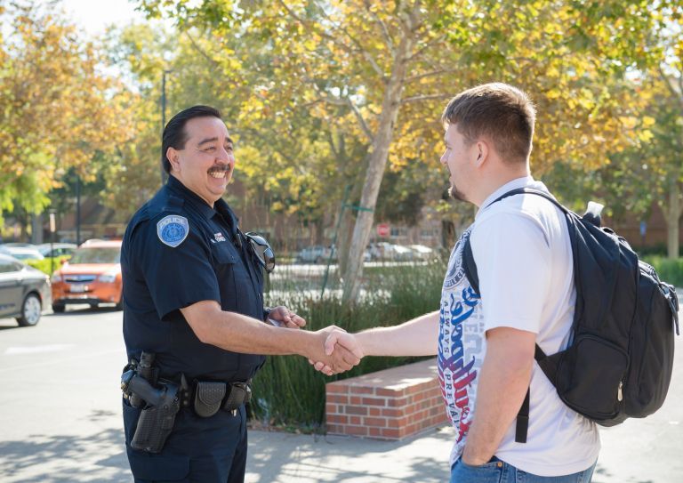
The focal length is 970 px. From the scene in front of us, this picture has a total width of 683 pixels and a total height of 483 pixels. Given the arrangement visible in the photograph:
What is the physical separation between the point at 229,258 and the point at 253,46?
2295 cm

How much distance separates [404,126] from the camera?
17.9 m

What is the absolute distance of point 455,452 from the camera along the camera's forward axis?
2695 mm

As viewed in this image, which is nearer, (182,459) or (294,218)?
(182,459)

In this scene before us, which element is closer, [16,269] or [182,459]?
[182,459]

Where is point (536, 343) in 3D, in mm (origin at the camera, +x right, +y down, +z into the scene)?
(513, 269, 2543)

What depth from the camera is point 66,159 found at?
32469mm

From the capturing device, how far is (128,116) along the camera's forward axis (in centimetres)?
3294

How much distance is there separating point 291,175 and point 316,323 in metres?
29.7

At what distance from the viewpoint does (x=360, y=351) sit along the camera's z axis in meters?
3.58

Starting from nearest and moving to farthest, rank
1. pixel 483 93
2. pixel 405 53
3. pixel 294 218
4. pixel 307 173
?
pixel 483 93
pixel 294 218
pixel 405 53
pixel 307 173

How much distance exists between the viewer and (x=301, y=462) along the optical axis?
6.90 meters

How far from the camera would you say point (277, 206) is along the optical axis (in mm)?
11031

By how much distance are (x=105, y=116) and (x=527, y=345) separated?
3068cm

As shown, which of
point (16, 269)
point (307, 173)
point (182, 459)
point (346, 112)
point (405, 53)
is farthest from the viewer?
point (307, 173)

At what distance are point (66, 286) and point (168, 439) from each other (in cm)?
2029

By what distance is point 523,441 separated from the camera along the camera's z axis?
253cm

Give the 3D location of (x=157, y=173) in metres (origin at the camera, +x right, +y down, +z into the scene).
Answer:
(-9.57, -3.57, 50.47)

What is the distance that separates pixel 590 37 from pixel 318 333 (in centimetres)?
954

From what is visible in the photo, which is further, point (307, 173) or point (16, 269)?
point (307, 173)

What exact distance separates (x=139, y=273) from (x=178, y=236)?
208mm

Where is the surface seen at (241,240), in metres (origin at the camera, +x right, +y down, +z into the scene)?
(-0.39, 0.00, 3.73)

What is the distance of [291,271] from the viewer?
8.98m
